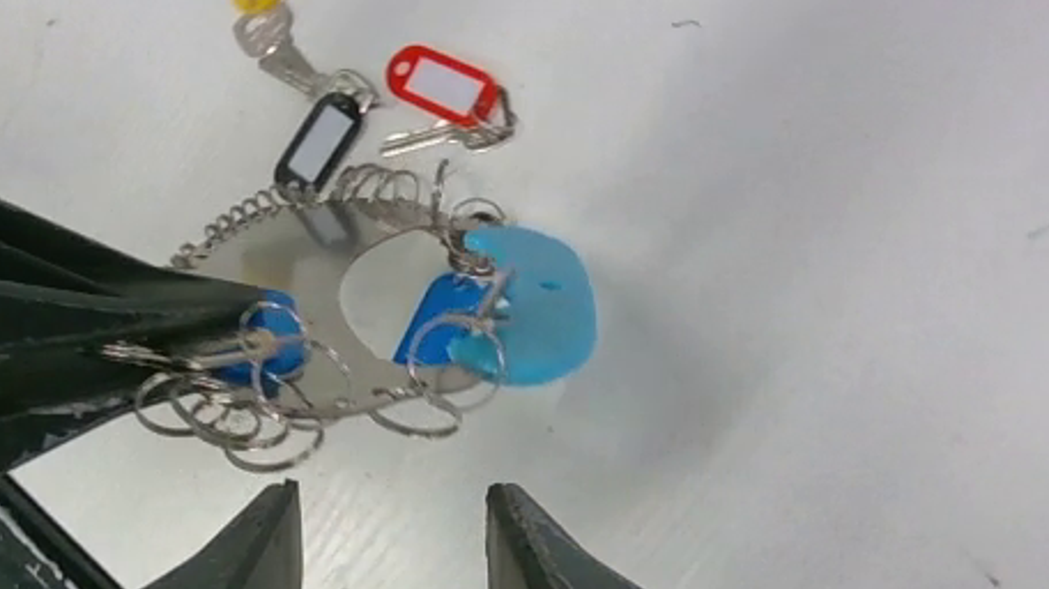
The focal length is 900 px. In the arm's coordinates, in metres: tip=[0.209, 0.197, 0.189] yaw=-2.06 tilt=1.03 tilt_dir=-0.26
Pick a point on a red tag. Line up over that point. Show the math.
Red tag: pixel (454, 90)
Going straight down, the gripper lands at: (568, 494)
Gap right in the image ~ -0.040 m
Gap up in the image ~ 0.152 m
Image right, in the arm's axes = (cos(yaw), sin(yaw)) = (cos(-2.06), sin(-2.06)) = (-0.470, -0.883)
Image up, in the arm's axes = (-sin(yaw), cos(yaw)) = (0.883, -0.470)
Move = gap right * image right + gap up * image up = -0.040 * (-0.470, -0.883) + 0.152 * (0.883, -0.470) = (0.153, -0.036) m
Goal = tip + move = (0.209, 0.197) + (0.153, -0.036) = (0.362, 0.161) m
Length of the move = sqrt(0.153**2 + (-0.036)**2) = 0.157 m
Already lined up (within 0.02 m)? 0.157 >= 0.02, so no
